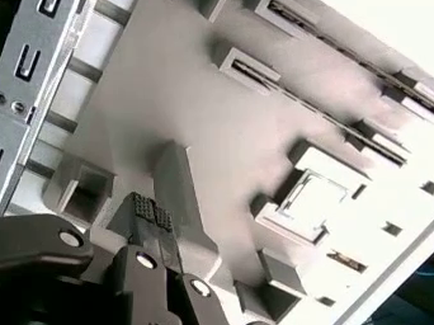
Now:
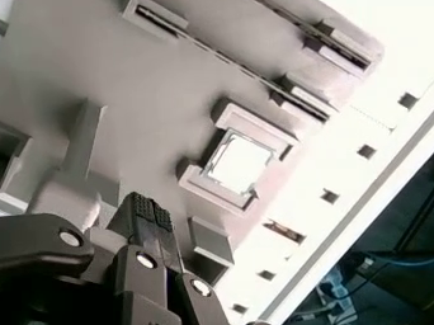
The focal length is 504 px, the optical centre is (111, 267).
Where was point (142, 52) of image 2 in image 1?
[229, 99]
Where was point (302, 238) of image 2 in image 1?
[364, 267]
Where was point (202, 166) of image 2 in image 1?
[278, 204]
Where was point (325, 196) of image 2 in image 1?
[387, 228]
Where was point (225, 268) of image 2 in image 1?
[297, 299]
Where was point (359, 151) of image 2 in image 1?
[424, 187]
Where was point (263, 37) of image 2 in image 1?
[344, 86]
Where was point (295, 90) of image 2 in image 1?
[375, 137]
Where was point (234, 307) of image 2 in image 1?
out of view
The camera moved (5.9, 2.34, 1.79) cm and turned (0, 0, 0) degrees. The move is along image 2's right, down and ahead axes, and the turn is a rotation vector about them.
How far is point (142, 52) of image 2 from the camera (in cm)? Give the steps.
Match in image 1: (229, 99)
Lens distortion: small
Without the rotation = (229, 99) rotated by (0, 0, 0) degrees = (229, 99)
Shift in x = 229 - 142 = 87 px
Pixels from centre = 229 - 111 = 118 px
Depth = (focal length * move right - pixels from centre * move ahead) / shift = (504 * 5.9 - 118 * 1.79) / 87 = (2973.6 - 211.22) / 87 = 2762.38 / 87 = 31.8 cm
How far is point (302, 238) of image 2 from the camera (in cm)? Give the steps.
Match in image 1: (364, 267)
Lens distortion: small
Without the rotation = (364, 267) rotated by (0, 0, 0) degrees = (364, 267)
Shift in x = 364 - 302 = 62 px
Pixels from centre = 364 - 111 = 253 px
Depth = (focal length * move right - pixels from centre * move ahead) / shift = (504 * 5.9 - 253 * 1.79) / 62 = (2973.6 - 452.87) / 62 = 2520.73 / 62 = 40.7 cm
